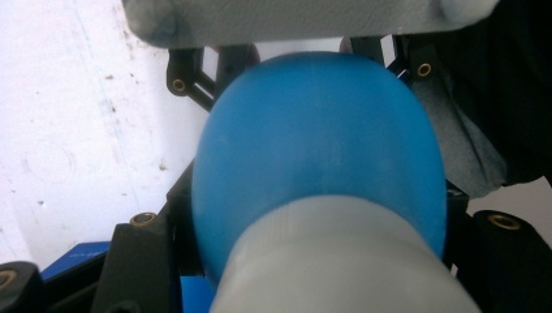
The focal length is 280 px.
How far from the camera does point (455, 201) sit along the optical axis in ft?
0.29

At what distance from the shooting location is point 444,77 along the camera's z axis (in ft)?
1.12

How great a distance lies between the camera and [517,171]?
36.4 centimetres

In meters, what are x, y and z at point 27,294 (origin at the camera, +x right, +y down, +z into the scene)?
(-0.053, 0.030, 0.060)

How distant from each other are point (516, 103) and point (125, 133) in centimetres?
41.0

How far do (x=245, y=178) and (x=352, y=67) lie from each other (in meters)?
0.04

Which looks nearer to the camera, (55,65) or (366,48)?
(366,48)

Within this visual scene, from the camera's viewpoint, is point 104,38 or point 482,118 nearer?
point 104,38

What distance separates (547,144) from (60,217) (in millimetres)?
542

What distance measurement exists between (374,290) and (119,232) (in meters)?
0.07

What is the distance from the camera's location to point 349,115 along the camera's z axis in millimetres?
75

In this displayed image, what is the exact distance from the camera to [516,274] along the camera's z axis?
6.5 cm

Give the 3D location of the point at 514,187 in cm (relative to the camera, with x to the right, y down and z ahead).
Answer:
(79.3, 10.3, 92.2)

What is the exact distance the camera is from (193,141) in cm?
29.2

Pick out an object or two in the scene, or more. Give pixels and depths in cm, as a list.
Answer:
- bottle (319, 162): 7.0 cm

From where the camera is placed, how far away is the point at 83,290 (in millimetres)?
72

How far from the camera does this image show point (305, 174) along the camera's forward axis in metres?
0.07

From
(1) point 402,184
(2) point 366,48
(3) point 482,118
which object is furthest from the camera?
(3) point 482,118
